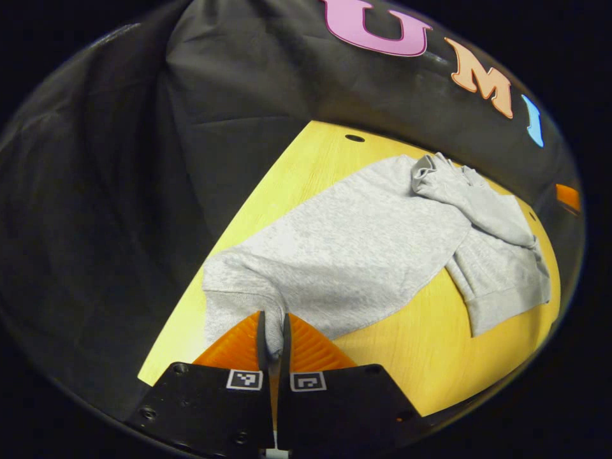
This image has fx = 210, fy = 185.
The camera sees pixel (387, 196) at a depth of 28 centimeters.
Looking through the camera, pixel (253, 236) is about 19 centimeters away.
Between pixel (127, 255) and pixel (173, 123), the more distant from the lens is pixel (173, 123).
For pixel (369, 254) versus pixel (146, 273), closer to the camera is pixel (369, 254).
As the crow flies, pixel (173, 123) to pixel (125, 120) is 17 centimeters.
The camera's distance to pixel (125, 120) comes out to 21 centimeters.
